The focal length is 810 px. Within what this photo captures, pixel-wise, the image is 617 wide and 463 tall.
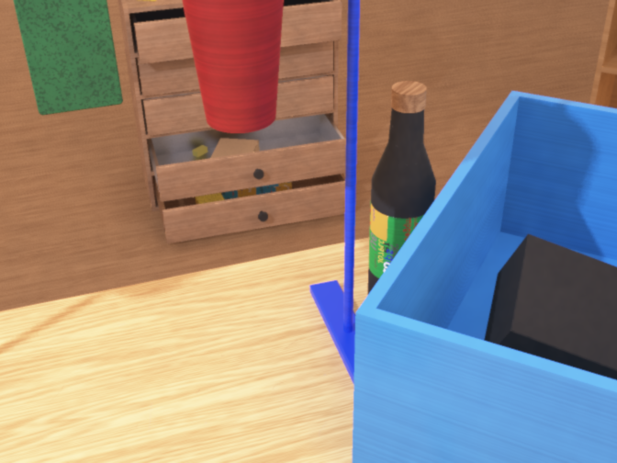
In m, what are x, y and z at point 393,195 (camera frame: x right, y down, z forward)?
(0.077, -0.033, 0.737)

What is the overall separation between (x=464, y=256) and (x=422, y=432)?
241 millimetres

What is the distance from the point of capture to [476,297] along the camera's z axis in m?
0.830

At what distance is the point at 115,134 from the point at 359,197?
891 millimetres

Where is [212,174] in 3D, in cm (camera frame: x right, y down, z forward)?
(-24.6, -14.7, 208.2)

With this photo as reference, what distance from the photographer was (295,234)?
2.177 metres

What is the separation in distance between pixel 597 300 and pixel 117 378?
42.2cm

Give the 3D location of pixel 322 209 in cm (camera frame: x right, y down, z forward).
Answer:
(3.9, -5.9, 220.6)

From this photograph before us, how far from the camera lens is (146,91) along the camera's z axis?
2076mm

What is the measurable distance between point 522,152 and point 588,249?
130 mm

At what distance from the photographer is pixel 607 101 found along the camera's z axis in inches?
100.77

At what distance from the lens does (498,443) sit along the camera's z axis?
0.552m

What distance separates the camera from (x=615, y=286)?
64.8cm

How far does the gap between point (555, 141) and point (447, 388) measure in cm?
39.0

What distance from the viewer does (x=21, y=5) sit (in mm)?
534

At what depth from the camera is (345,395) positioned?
721 millimetres

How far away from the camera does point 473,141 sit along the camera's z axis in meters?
2.603
